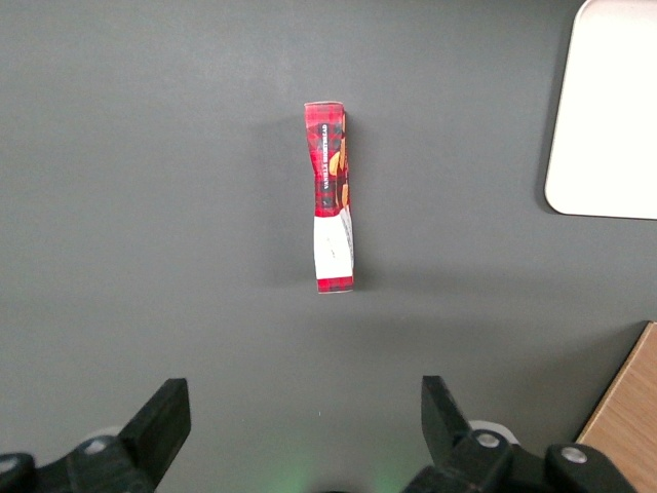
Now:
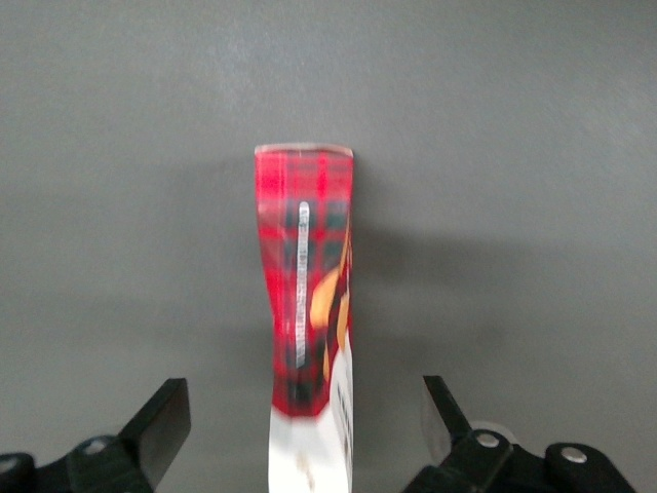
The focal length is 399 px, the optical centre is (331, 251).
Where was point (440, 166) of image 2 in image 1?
[388, 112]
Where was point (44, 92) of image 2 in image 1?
[191, 89]
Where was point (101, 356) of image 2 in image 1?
[217, 227]
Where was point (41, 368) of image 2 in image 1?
[186, 236]
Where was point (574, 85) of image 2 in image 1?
[450, 67]
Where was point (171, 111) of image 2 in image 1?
[253, 94]
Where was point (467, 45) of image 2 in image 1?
[395, 51]
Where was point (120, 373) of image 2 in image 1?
[228, 236]
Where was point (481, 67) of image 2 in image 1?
[403, 61]
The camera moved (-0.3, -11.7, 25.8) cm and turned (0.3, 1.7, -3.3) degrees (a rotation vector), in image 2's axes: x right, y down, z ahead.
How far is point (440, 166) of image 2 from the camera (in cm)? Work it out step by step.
Match in image 1: (388, 112)
Lens distortion: small
Without the rotation = (388, 112) rotated by (-0.3, -1.7, 3.3) degrees = (384, 118)
Parallax in x = 384 - 440 = -56 px
Pixels from centre = 384 - 331 = 53 px
Depth = (focal length × move right - pixels from centre × move ahead) / parallax = (399 × (-0.3) - 53 × 25.8) / (-56) = (-119.7 - 1367.4) / (-56) = -1487.1 / (-56) = 26.6 cm
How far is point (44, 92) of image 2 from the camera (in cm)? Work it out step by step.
Match in image 1: (191, 89)
Lens distortion: small
Without the rotation = (191, 89) rotated by (-0.3, -1.7, 3.3) degrees = (188, 82)
Parallax in x = 188 - 44 = 144 px
Pixels from centre = 188 - 331 = -143 px
Depth = (focal length × move right - pixels from centre × move ahead) / parallax = (399 × (-0.3) - (-143) × 25.8) / 144 = (-119.7 - (-3689.4)) / 144 = 3569.7 / 144 = 24.8 cm
